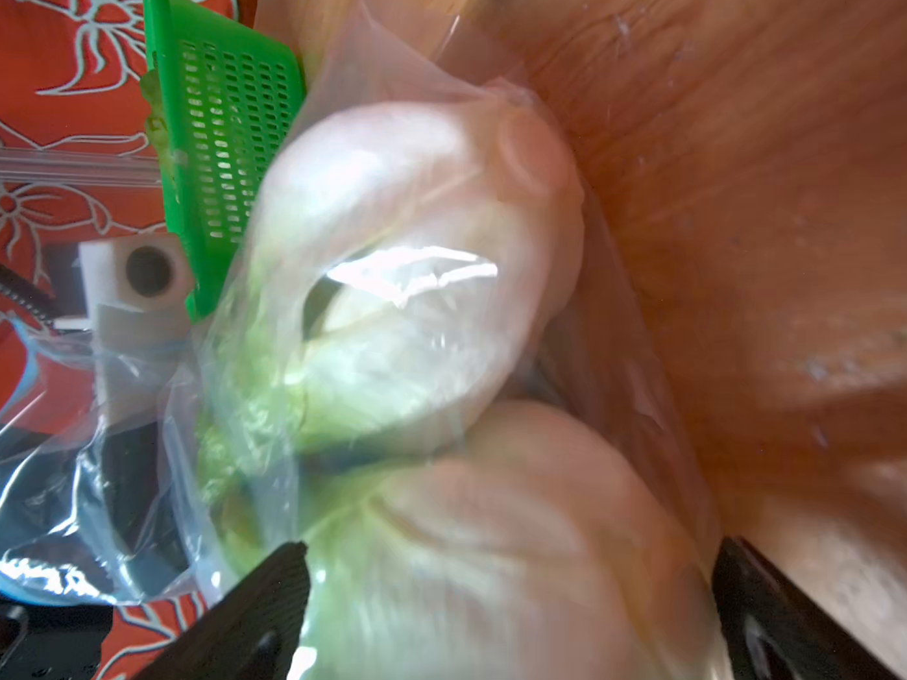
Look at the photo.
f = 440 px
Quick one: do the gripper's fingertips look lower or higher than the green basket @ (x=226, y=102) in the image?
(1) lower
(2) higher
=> (1) lower
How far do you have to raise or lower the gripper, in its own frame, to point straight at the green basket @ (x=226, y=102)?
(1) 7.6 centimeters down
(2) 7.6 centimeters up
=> (2) 7.6 centimeters up
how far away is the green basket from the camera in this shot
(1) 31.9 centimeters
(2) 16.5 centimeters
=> (1) 31.9 centimeters
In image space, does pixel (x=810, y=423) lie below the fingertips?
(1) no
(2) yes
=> (1) no
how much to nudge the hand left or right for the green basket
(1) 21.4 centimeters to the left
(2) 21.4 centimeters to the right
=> (1) 21.4 centimeters to the left
